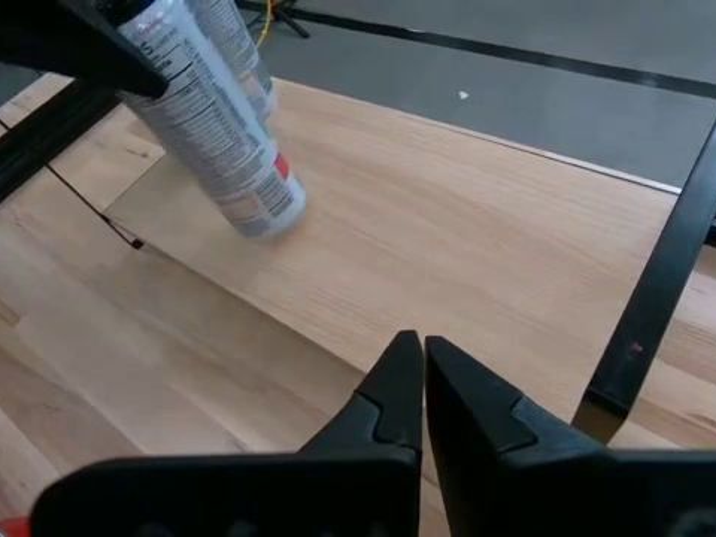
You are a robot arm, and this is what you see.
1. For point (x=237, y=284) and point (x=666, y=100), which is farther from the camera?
point (x=666, y=100)
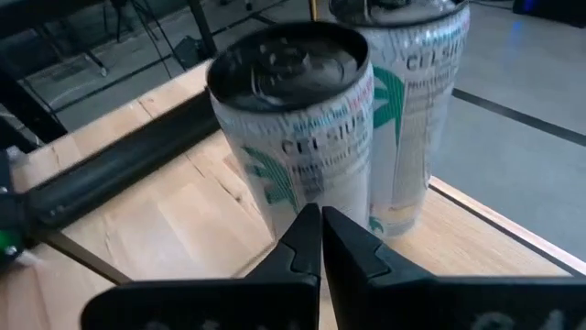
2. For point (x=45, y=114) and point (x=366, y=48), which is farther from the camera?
point (x=45, y=114)
